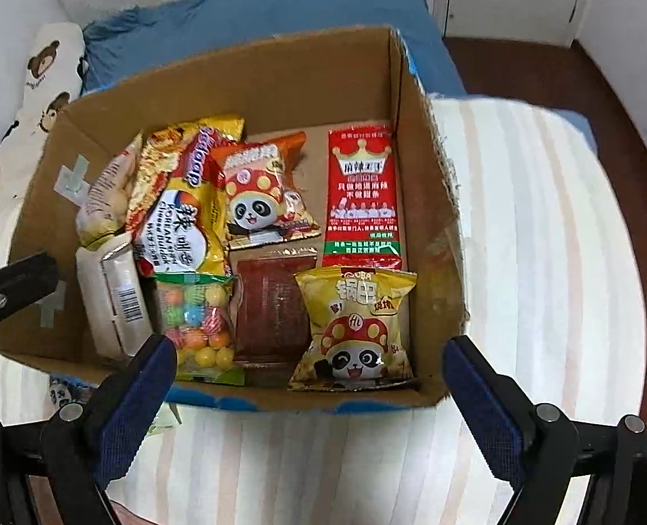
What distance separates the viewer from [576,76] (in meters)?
1.285

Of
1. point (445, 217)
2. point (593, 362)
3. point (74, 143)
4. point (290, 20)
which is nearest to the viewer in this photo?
point (445, 217)

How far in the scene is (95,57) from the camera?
1002 millimetres

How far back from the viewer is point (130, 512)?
0.775 feet

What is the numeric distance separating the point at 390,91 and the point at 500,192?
0.423 feet

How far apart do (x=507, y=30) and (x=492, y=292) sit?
1863mm

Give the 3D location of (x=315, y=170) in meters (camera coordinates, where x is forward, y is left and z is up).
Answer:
(0.303, 0.007, 0.081)

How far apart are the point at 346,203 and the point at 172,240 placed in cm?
14.7

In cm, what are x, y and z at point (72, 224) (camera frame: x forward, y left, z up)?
(29.2, 25.7, 3.5)

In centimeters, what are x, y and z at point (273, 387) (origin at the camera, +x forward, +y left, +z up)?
(25.2, 3.7, -9.5)

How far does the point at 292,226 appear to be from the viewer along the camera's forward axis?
10.87 inches

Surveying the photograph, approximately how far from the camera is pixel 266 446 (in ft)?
0.799

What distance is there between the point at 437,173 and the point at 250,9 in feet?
3.899

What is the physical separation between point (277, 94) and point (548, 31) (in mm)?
1975

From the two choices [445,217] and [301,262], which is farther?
[301,262]

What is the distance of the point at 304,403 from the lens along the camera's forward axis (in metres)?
0.155

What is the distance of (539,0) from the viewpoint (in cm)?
113.0

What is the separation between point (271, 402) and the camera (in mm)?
154

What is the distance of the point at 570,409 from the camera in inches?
8.10

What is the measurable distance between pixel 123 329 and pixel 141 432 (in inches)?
7.80

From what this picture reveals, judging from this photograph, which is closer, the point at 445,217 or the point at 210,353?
the point at 445,217

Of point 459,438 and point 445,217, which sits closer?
point 445,217

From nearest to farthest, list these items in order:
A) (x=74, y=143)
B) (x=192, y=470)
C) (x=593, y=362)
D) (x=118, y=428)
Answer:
(x=118, y=428) < (x=593, y=362) < (x=192, y=470) < (x=74, y=143)
